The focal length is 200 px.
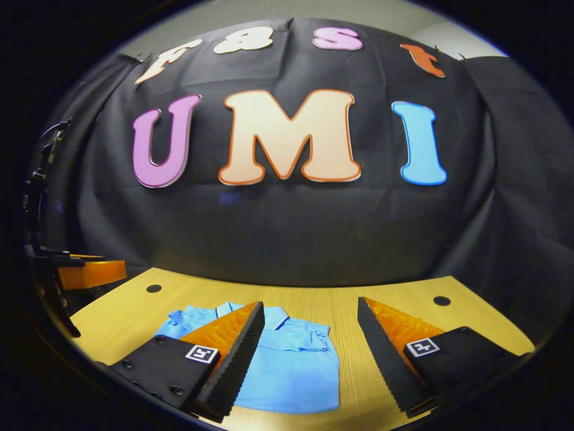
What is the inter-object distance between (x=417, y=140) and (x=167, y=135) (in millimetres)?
717

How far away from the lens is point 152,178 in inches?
17.84

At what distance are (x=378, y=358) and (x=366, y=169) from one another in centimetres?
45.6

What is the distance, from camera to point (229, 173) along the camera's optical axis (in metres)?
0.449

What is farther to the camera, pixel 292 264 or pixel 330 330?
pixel 292 264

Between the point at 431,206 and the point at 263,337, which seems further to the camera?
the point at 431,206

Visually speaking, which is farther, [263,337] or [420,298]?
[420,298]

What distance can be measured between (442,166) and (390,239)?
31.5 centimetres

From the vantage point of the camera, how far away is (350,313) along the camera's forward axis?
0.374m

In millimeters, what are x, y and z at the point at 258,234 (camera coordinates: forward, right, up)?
(484, -75, -54)

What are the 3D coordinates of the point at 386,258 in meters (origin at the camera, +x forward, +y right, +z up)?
(0.477, 0.280, -0.140)

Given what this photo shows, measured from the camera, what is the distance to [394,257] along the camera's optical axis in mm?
475

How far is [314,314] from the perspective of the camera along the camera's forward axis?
1.259ft

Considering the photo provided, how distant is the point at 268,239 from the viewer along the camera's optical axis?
0.485 metres

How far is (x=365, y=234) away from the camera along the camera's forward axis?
0.464 meters

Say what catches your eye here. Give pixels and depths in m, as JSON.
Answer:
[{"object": "wooden table", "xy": [344, 312], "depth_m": 0.381}]

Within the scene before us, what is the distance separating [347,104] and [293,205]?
351mm

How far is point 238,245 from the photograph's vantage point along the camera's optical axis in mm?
497
